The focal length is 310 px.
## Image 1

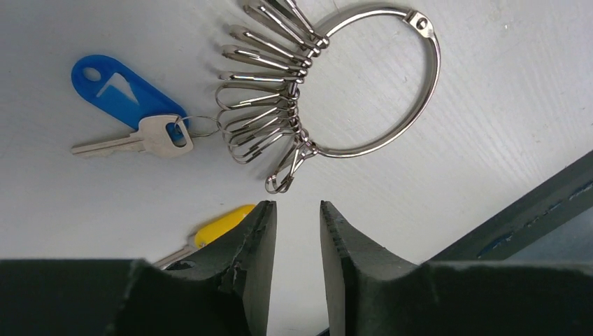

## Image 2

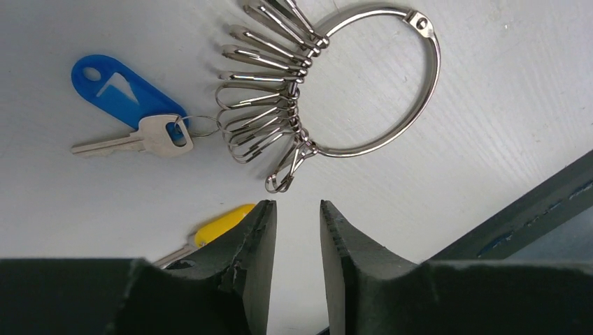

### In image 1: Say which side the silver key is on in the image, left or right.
left

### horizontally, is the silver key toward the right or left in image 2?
left

